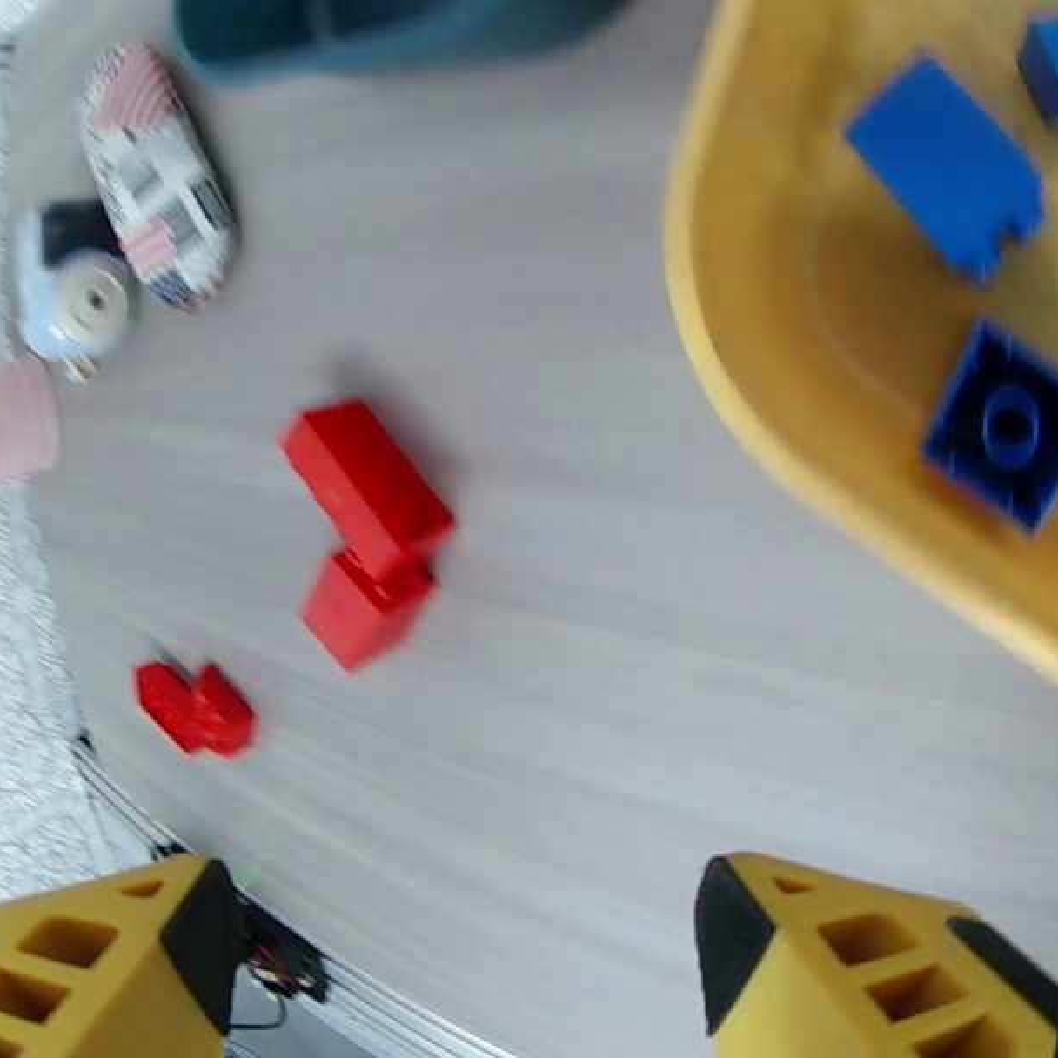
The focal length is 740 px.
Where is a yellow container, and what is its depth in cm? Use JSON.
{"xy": [823, 321], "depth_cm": 16.4}
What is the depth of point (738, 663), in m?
0.21
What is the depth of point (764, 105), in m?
0.12
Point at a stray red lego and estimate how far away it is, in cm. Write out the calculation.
Location: (394, 522)
Edge pixels: (316, 409), (421, 561)
Span in the image = √((421 - 316)² + (561 - 409)²) = 185 px
Actual span ≈ 6.6 cm
Depth = focal length · actual span / span in the image = 740 · 6.6 / 185 = 26.4 cm
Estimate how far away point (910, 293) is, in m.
0.15
